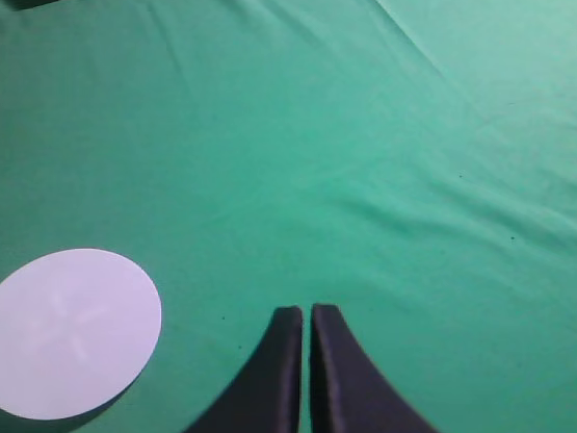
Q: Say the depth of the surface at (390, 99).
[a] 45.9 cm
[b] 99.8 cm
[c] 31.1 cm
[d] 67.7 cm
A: [a] 45.9 cm
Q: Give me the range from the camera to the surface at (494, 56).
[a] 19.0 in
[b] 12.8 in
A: [a] 19.0 in
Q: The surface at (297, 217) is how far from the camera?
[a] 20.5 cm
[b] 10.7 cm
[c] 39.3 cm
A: [c] 39.3 cm
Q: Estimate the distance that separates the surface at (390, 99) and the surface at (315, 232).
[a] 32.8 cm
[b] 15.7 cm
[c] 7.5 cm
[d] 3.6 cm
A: [b] 15.7 cm
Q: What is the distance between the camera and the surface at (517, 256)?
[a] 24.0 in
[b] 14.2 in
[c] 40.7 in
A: [b] 14.2 in
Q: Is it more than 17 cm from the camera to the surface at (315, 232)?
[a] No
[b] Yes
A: [b] Yes
